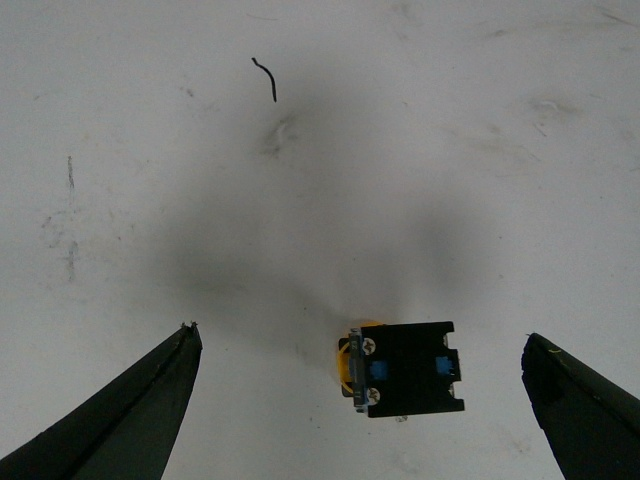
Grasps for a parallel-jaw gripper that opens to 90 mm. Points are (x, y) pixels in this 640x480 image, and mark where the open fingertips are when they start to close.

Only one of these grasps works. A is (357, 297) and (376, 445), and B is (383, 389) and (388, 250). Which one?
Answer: A

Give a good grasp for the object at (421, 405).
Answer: [[391, 294], [397, 442]]

